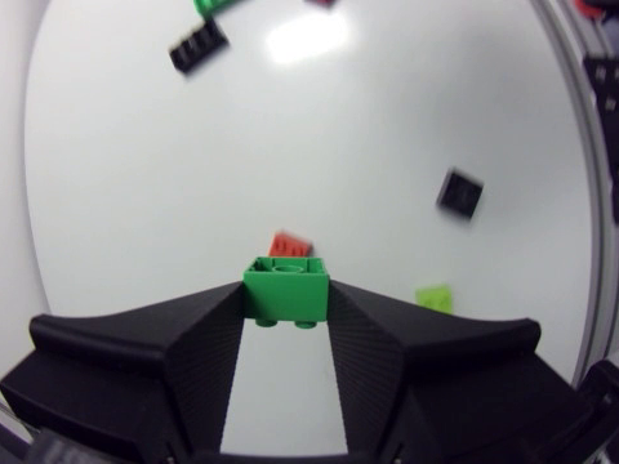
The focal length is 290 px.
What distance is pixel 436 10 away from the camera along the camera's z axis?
0.668 feet

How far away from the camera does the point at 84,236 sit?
34.5 centimetres

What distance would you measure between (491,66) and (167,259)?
401 mm

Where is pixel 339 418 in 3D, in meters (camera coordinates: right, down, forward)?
(0.040, 0.217, 0.291)

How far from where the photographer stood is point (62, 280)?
380 millimetres

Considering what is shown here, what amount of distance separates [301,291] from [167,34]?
350mm

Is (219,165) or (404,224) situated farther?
(219,165)

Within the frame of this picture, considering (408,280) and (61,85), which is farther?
(61,85)

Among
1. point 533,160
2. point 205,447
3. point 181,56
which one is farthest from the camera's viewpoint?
point 181,56

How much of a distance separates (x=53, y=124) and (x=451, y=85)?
59.2cm

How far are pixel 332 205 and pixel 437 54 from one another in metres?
0.175

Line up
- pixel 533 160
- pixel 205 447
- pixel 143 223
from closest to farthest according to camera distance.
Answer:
pixel 205 447 → pixel 533 160 → pixel 143 223

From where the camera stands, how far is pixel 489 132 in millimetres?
217

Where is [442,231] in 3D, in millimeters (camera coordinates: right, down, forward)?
(119, 1, 242)

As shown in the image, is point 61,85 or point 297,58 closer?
point 297,58

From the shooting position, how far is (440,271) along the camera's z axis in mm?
248

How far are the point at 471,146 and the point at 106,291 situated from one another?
48.4cm

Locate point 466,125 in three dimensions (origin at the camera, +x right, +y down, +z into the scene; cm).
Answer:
(14.2, -9.0, 22.2)

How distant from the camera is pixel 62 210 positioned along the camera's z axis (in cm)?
35.4

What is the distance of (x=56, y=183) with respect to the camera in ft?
1.156

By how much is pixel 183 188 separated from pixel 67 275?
0.314 m

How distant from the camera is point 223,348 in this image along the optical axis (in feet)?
0.253

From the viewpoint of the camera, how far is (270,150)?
26.4 centimetres
